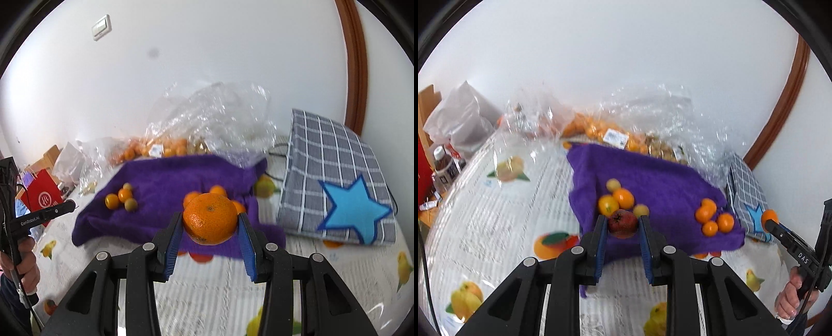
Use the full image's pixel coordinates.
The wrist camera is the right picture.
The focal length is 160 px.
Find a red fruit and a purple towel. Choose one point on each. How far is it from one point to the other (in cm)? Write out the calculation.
Red fruit: pixel (623, 223), depth: about 11.3 cm
Purple towel: pixel (664, 181), depth: about 35.3 cm
Difference in the image plane: about 9.7 cm
Depth difference = 35.3 - 11.3 = 24.0 cm
Total distance = sqrt(difference in the image plane^2 + depth difference^2) = sqrt(9.7^2 + 24.0^2) = 25.9 cm
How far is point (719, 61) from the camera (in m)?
0.32
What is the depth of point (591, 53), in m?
0.32
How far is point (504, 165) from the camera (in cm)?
22.2
